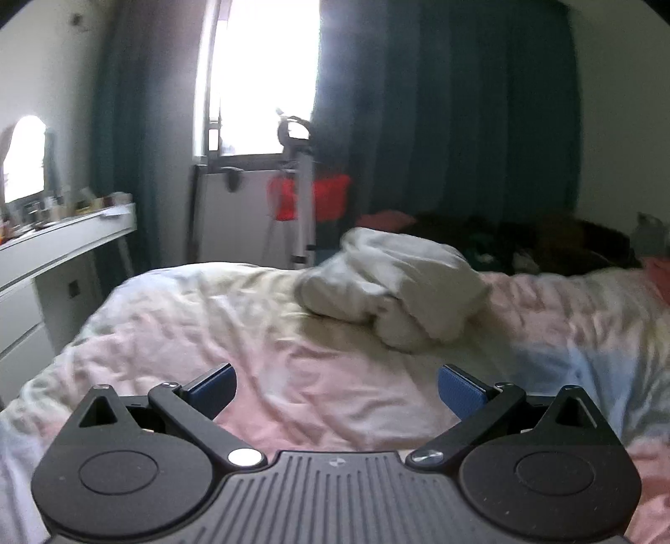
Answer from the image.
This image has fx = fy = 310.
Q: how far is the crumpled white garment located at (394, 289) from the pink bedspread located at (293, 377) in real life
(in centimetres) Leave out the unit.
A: 17
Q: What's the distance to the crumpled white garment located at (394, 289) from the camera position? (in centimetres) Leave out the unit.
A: 41
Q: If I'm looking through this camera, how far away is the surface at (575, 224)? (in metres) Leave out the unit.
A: 1.34
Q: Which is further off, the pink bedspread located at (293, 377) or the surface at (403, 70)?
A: surface at (403, 70)
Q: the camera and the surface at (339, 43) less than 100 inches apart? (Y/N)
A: Y
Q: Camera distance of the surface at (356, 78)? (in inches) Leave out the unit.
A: 53
